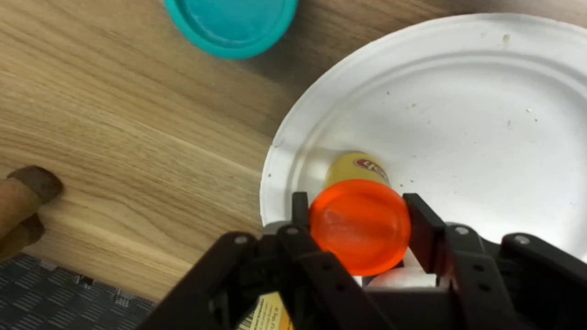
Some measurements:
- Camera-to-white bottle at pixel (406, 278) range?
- 0.164 m
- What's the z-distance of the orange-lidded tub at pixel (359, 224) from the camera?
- 0.163 m
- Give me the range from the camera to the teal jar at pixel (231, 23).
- 0.131 m
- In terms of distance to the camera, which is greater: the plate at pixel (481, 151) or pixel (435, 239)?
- the plate at pixel (481, 151)
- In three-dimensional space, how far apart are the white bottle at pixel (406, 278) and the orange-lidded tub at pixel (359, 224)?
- 0.035 m
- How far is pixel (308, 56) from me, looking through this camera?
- 0.182 m
